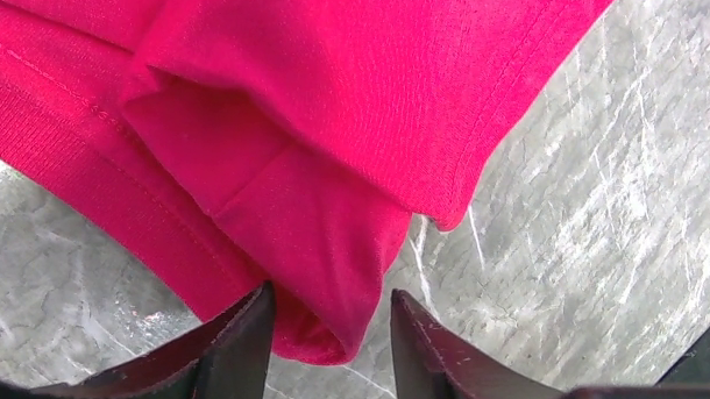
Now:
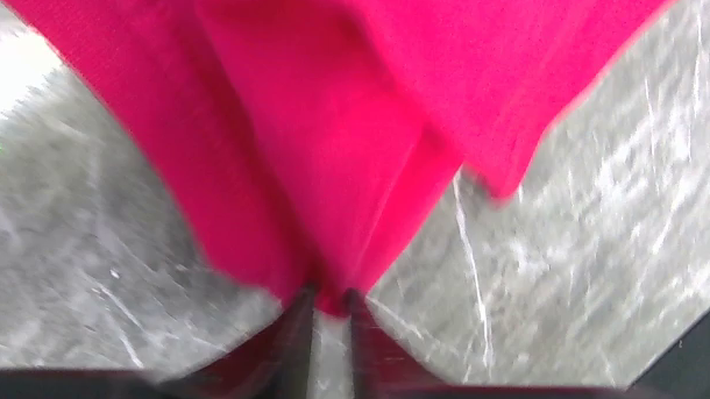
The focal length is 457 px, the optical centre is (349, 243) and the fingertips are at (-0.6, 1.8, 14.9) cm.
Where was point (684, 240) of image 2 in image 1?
[652, 290]
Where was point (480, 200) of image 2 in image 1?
[443, 270]
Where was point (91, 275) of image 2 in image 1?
[78, 361]
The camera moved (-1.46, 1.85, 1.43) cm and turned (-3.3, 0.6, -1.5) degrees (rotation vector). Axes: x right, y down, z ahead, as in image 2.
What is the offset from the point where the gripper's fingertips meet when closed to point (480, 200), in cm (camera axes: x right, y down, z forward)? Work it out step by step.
Same point in image 1: (443, 270)
Lens distortion: small
Corrected for the turn = (443, 270) rotated by (3.3, -0.6, 1.5) degrees = (437, 246)
Shift in y = 246 − 200 = 46 px
Pixels from centre = 246 − 243 = 3 px
Depth = (focal length × move down − pixels from centre × move ahead) / shift = (457 × 1.85 − 3 × 1.43) / 46 = (845.45 − 4.29) / 46 = 841.16 / 46 = 18.3 cm
Right of the camera = (x − centre x) × depth / focal length = (480 − 349) × 18.3 / 457 = 5.2 cm
Down from the camera = (y − centre y) × depth / focal length = (200 − 243) × 18.3 / 457 = -1.7 cm
Offset = (right, down, depth) − fingertips = (5.2, -1.7, 18.3) − (-0.6, 1.8, 14.9) = (5.8, -3.5, 3.4) cm
Would the fingertips close on that exact spot? no
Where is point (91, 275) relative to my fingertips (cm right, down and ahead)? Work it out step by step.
Same point in image 1: (78, 361)
Lens distortion: small
Corrected for the turn = (78, 361) rotated by (3.3, -0.6, 1.5) degrees = (72, 327)
Shift in y = 327 − 275 = 52 px
Pixels from centre = 327 − 243 = 84 px
Depth = (focal length × move down − pixels from centre × move ahead) / shift = (457 × 1.85 − 84 × 1.43) / 52 = (845.45 − 120.12) / 52 = 725.33 / 52 = 13.9 cm
Right of the camera = (x − centre x) × depth / focal length = (91 − 349) × 13.9 / 457 = -7.8 cm
Down from the camera = (y − centre y) × depth / focal length = (275 − 243) × 13.9 / 457 = 1.0 cm
Offset = (right, down, depth) − fingertips = (-7.8, 1.0, 13.9) − (-0.6, 1.8, 14.9) = (-7.2, -0.8, -1.0) cm
Would the fingertips close on that exact spot? no
